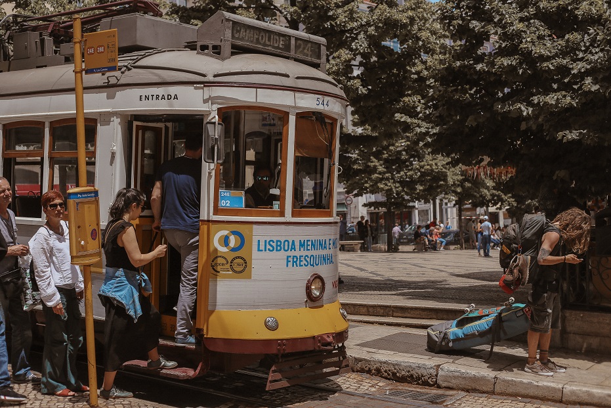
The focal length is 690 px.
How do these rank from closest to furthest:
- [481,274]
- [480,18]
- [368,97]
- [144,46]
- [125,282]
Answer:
[125,282], [144,46], [480,18], [368,97], [481,274]

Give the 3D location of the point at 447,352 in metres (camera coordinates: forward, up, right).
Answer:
(8.33, -1.79, 1.72)

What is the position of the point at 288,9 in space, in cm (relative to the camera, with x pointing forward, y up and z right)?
(1415, 399, -35)

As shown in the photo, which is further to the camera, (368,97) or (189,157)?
(368,97)

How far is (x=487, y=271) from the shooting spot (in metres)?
18.6

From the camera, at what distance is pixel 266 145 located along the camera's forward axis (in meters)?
6.66

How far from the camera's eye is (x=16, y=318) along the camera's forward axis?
693 centimetres

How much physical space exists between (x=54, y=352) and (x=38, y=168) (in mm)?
2195

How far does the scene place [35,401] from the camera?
6465 millimetres

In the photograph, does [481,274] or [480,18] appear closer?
[480,18]

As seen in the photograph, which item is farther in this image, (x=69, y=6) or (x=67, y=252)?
(x=69, y=6)

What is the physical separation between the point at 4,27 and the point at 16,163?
8481 millimetres

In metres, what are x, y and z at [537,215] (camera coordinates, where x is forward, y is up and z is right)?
(7.50, -0.13, 2.53)

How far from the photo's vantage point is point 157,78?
6.76 m

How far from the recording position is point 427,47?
14.2 m

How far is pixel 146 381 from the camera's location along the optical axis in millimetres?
7559

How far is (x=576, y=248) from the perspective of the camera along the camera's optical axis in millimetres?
7312

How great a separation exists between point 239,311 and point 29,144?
335 centimetres

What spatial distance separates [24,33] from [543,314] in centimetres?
705

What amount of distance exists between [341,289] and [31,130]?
25.4 feet

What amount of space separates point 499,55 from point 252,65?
4.86 meters

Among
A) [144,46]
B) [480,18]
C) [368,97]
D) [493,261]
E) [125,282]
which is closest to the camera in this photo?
[125,282]

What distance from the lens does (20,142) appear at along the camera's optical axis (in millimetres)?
7953
